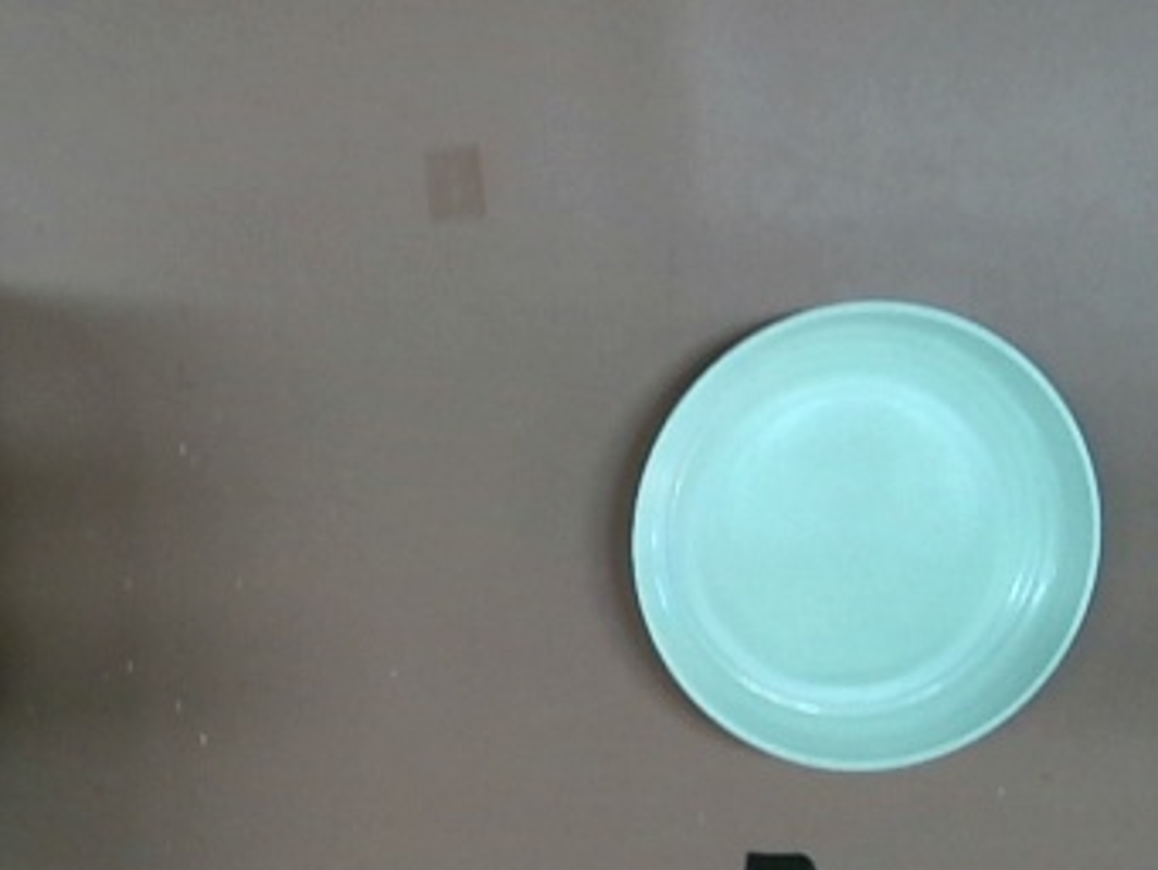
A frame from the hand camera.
**From this photo, how wide is the pale green plate?
A. 0.425 meters
B. 0.199 meters**
B

